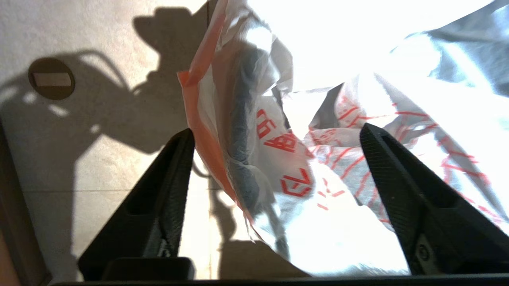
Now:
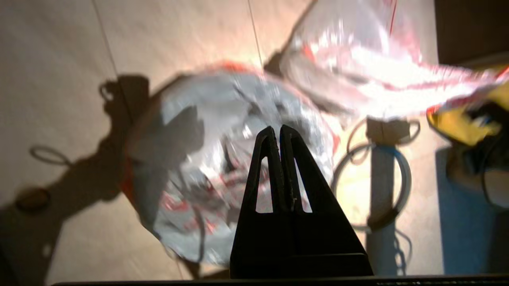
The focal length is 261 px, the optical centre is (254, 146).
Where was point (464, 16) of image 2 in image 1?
out of view
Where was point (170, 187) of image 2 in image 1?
[275, 105]
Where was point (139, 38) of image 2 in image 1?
out of view
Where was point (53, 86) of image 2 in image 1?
out of view
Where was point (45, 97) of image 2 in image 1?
out of view
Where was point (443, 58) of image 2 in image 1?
out of view
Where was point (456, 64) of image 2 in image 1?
out of view
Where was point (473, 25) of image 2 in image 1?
out of view
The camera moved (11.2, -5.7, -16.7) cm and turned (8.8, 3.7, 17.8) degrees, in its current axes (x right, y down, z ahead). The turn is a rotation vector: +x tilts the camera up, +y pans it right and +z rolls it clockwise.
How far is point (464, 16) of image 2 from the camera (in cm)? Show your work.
Match in image 1: out of view, so can't triangulate
Depth ≈ 65.0 cm
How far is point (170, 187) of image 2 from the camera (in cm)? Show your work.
Match in image 1: (275, 105)
Lens distortion: small
Without the rotation = (275, 105) rotated by (-8.8, -3.7, -17.8) degrees = (251, 143)
Disparity in x = 251 - 170 = 81 px
Pixels from centre = 251 - 254 = -3 px
Depth = (focal length × move right - pixels from centre × move ahead) / disparity = (261 × 11.2 - (-3) × (-16.7)) / 81 = (2923.2 - 50.1) / 81 = 2873.1 / 81 = 35.5 cm
